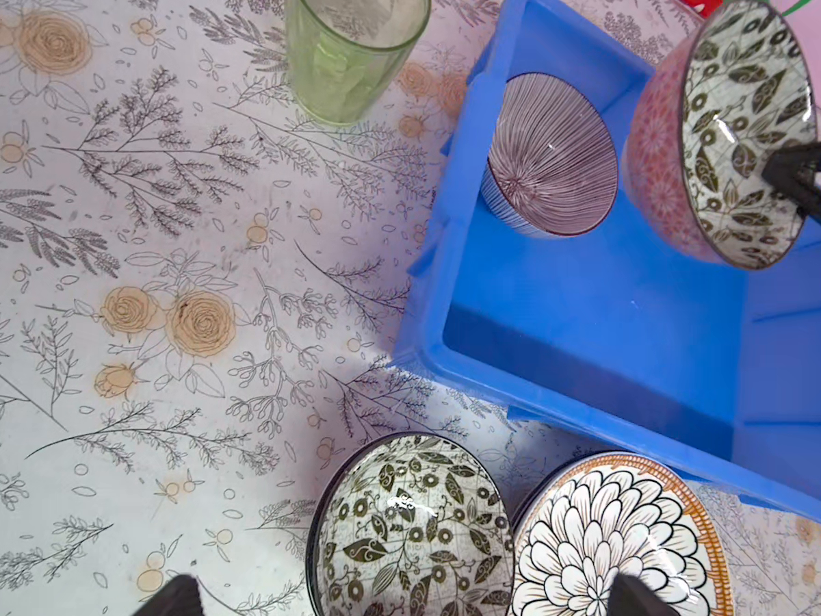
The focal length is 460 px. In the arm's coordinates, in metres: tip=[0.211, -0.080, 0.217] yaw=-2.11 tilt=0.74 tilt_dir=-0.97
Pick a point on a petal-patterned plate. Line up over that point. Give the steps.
Petal-patterned plate: at (615, 515)
Going straight down, the gripper lands at: (282, 492)
Offset right in the image ≈ 0.247 m
Offset up in the image ≈ -0.026 m
Image right, in the arm's axes = (cos(yaw), sin(yaw)) = (cos(-2.11), sin(-2.11)) = (-0.513, -0.858)
Image up, in the arm's axes = (-sin(yaw), cos(yaw)) = (0.858, -0.513)
Move = offset right * image right + offset up * image up = 0.247 * (-0.513, -0.858) + (-0.026) * (0.858, -0.513) = (-0.149, -0.199) m
Goal = tip + move = (0.211, -0.080) + (-0.149, -0.199) = (0.062, -0.279) m
Distance to move = sqrt((-0.149)^2 + (-0.199)^2) = 0.249 m
Already lined up (within 0.02 m)? 0.249 >= 0.02, so no
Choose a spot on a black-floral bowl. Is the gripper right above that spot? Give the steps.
Black-floral bowl: at (410, 544)
Going straight down, the gripper lands at: (282, 492)
Offset right in the image ≈ 0.076 m
Offset up in the image ≈ -0.030 m
Image right, in the arm's axes = (cos(yaw), sin(yaw)) = (cos(-2.11), sin(-2.11)) = (-0.513, -0.858)
Image up, in the arm's axes = (-sin(yaw), cos(yaw)) = (0.858, -0.513)
Move = offset right * image right + offset up * image up = 0.076 * (-0.513, -0.858) + (-0.030) * (0.858, -0.513) = (-0.065, -0.050) m
Goal = tip + move = (0.211, -0.080) + (-0.065, -0.050) = (0.146, -0.130) m
Distance to move = sqrt((-0.065)^2 + (-0.050)^2) = 0.082 m
Lined up (within 0.02 m)? 0.082 >= 0.02, so no
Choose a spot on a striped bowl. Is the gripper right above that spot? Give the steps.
Striped bowl: at (551, 165)
Going straight down, the gripper lands at: (282, 492)
Offset right in the image ≈ 0.193 m
Offset up in the image ≈ 0.227 m
Image right, in the arm's axes = (cos(yaw), sin(yaw)) = (cos(-2.11), sin(-2.11)) = (-0.513, -0.858)
Image up, in the arm's axes = (-sin(yaw), cos(yaw)) = (0.858, -0.513)
Move = offset right * image right + offset up * image up = 0.193 * (-0.513, -0.858) + 0.227 * (0.858, -0.513) = (0.096, -0.282) m
Goal = tip + move = (0.211, -0.080) + (0.096, -0.282) = (0.307, -0.362) m
Distance to move = sqrt(0.096^2 + (-0.282)^2) = 0.298 m
Lined up (within 0.02 m)? 0.298 >= 0.02, so no
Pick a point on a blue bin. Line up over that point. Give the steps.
Blue bin: at (707, 364)
Going straight down, the gripper lands at: (282, 492)
Offset right in the image ≈ 0.377 m
Offset up in the image ≈ 0.090 m
Image right, in the arm's axes = (cos(yaw), sin(yaw)) = (cos(-2.11), sin(-2.11)) = (-0.513, -0.858)
Image up, in the arm's axes = (-sin(yaw), cos(yaw)) = (0.858, -0.513)
Move = offset right * image right + offset up * image up = 0.377 * (-0.513, -0.858) + 0.090 * (0.858, -0.513) = (-0.116, -0.370) m
Goal = tip + move = (0.211, -0.080) + (-0.116, -0.370) = (0.095, -0.450) m
Distance to move = sqrt((-0.116)^2 + (-0.370)^2) = 0.388 m
Already lined up (within 0.02 m)? 0.388 >= 0.02, so no
